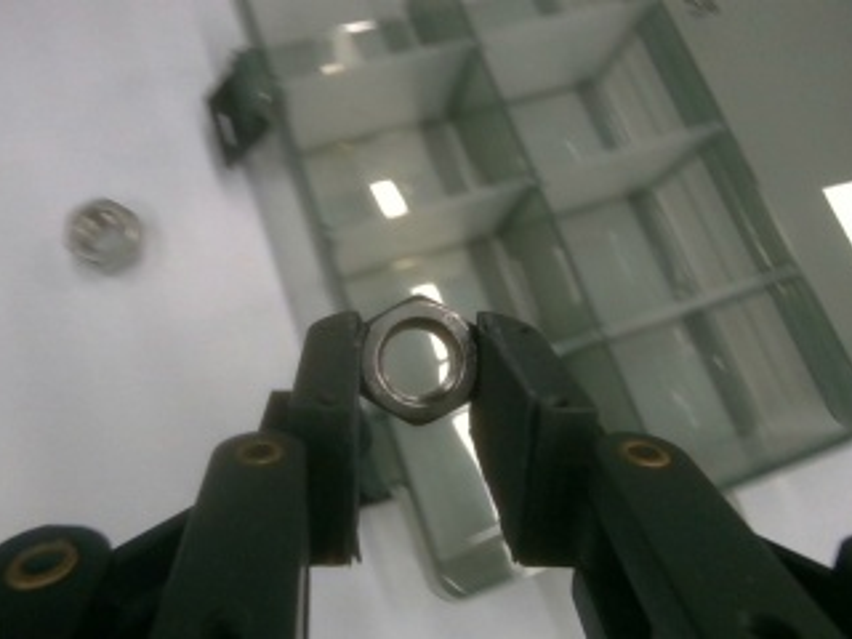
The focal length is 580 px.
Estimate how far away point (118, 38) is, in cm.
21.3
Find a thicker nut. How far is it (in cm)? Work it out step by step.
Pixel: (416, 312)
Edges: (419, 296), (419, 424)
Apparent size = 424 - 296 = 128 px
True size ≈ 1.9 cm
Distance from the camera = focal length × true size / apparent size = 580 × 1.9 / 128 = 8.6 cm
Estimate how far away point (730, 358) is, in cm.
20.0
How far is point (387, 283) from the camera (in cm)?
19.7
